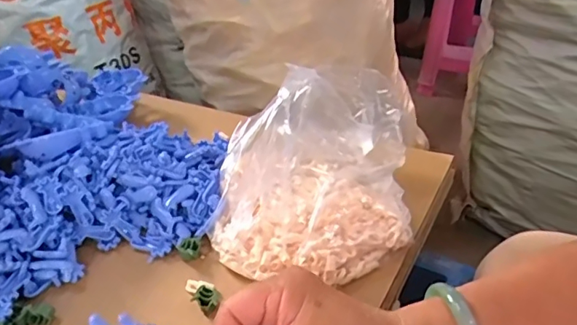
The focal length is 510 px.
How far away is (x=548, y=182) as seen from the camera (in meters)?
0.86

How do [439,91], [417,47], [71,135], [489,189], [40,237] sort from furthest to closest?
[417,47] → [439,91] → [489,189] → [71,135] → [40,237]

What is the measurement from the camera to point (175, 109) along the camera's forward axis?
69.5 centimetres

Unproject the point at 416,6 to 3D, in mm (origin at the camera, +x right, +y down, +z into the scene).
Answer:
(550, -669, 2211)

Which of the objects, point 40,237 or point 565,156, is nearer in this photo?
point 40,237

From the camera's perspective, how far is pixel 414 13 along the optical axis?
2.28m

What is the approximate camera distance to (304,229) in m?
0.44

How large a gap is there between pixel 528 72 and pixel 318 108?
48.7cm

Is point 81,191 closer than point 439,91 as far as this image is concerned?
Yes

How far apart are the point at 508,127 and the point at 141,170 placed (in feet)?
2.20

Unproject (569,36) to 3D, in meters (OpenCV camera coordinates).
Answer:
(0.406, -0.183, 0.744)

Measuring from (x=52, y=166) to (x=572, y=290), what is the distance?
17.78 inches

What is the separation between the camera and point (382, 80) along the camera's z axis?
518mm

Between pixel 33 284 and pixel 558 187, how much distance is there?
78.7cm

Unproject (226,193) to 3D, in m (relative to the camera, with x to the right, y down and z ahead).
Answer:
(-0.056, 0.028, 0.472)

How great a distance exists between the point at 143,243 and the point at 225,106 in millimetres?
553

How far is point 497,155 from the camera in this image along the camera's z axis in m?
0.95

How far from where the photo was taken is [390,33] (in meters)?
1.08

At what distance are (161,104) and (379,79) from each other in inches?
12.99

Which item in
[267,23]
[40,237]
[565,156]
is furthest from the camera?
[267,23]

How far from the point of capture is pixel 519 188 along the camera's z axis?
36.32 inches

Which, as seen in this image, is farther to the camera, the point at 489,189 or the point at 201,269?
the point at 489,189

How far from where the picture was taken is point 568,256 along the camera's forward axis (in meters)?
0.33
